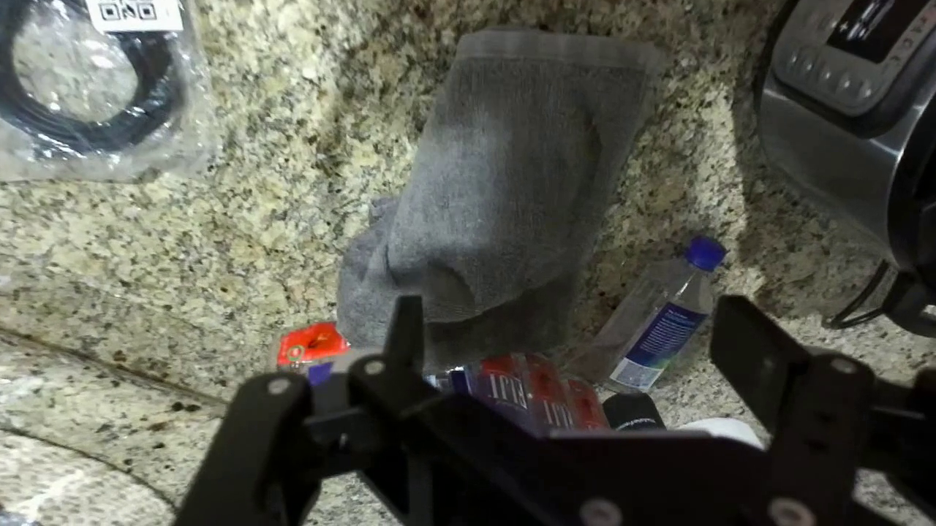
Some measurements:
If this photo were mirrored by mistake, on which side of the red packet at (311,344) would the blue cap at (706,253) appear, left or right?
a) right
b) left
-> b
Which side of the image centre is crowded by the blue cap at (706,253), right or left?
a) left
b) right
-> b
